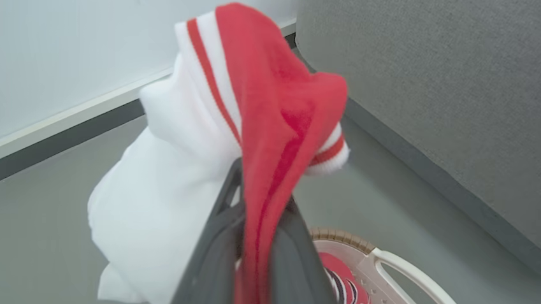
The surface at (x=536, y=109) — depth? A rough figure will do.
About 29 centimetres.
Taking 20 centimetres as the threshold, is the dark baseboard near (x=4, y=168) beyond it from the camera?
Yep.
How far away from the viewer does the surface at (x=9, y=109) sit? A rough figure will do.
About 41 centimetres.
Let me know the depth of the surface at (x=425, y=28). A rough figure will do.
About 33 centimetres.
